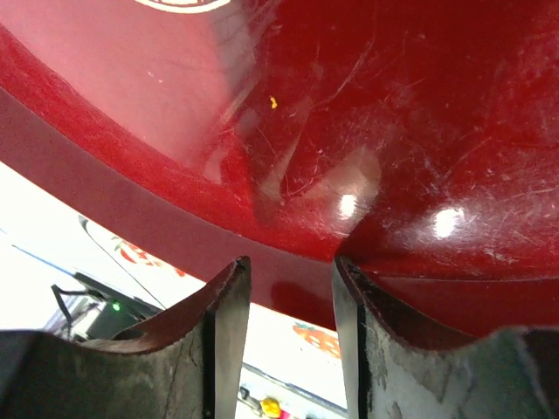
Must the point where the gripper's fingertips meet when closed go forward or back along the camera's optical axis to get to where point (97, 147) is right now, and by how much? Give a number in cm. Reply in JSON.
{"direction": "forward", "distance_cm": 1.9}

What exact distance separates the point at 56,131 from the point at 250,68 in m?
0.111

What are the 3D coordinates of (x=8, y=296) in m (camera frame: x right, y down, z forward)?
(-0.524, 0.168, 0.740)

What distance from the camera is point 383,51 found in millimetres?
83

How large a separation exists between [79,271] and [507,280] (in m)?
0.603

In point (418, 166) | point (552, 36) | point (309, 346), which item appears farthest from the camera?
point (309, 346)

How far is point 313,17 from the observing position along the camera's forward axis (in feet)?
0.278

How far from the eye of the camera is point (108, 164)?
0.579 feet

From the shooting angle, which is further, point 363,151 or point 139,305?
point 139,305

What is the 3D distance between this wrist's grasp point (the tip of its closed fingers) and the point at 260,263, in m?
0.021

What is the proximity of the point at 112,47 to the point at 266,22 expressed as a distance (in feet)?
0.188

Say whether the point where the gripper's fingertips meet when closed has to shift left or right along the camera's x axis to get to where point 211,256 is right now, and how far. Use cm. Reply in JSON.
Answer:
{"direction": "left", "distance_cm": 3.6}

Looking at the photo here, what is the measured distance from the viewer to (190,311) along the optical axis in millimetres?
89

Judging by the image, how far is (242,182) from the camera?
0.141 metres

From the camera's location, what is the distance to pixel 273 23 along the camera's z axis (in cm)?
8.9

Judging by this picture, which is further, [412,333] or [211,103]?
[211,103]

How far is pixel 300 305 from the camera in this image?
0.154m

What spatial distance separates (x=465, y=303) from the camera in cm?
11.6

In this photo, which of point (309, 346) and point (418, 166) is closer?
point (418, 166)

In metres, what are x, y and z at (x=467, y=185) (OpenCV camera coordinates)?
(0.049, -0.006, 0.097)

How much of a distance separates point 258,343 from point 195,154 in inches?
11.09

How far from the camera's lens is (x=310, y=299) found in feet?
0.505

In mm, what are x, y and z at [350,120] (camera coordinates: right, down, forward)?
(19, -23, 100)

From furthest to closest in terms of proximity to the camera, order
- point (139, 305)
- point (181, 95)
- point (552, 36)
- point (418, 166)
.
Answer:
point (139, 305) > point (181, 95) > point (418, 166) > point (552, 36)

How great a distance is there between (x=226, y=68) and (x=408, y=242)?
0.078 metres

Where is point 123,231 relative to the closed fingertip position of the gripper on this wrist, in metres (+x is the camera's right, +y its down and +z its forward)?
(-0.077, -0.010, 0.029)

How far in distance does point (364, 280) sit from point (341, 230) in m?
0.029
